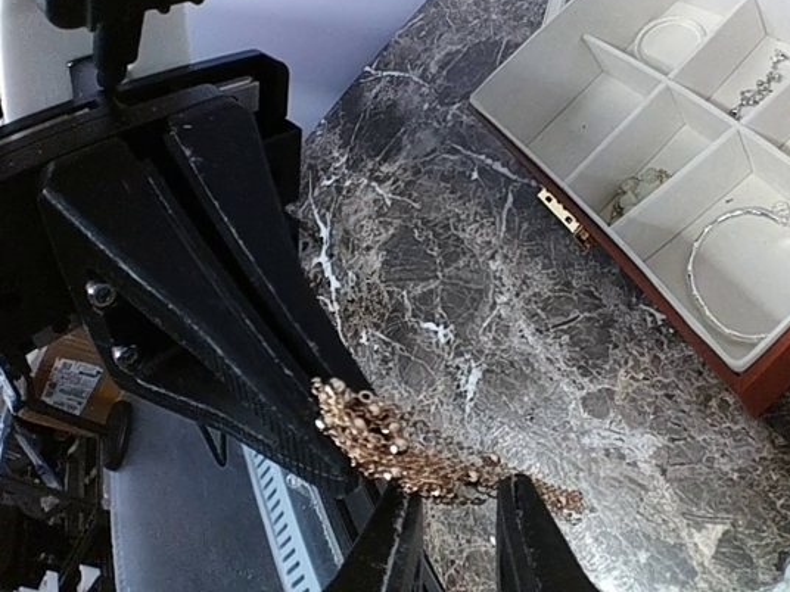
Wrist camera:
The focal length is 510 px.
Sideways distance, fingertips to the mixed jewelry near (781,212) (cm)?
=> 14.9 right
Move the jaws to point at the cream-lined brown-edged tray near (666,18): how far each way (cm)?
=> 14.0 right, then 9.3 up
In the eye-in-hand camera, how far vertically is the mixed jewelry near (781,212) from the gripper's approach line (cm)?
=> 1.2 up
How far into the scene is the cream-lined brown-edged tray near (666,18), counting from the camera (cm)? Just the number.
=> 30.1
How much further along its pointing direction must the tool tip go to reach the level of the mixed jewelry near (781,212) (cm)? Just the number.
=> 12.5
